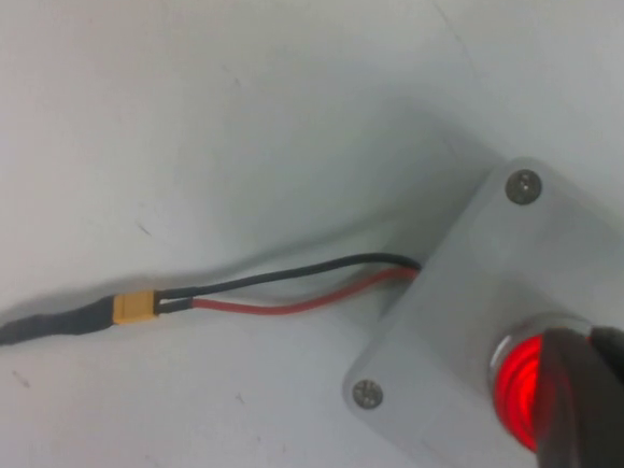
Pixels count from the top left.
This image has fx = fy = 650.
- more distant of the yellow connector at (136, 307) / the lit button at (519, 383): yellow connector
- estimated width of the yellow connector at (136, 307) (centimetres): 1
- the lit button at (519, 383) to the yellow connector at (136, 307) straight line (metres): 0.14
